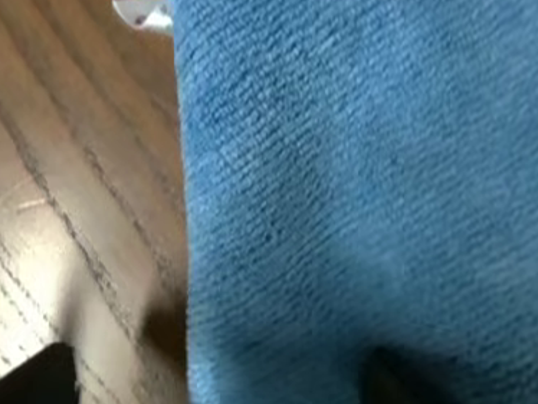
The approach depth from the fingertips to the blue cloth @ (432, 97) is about 0.02 m.
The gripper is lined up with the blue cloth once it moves 0.04 m to the right and 0.05 m up.
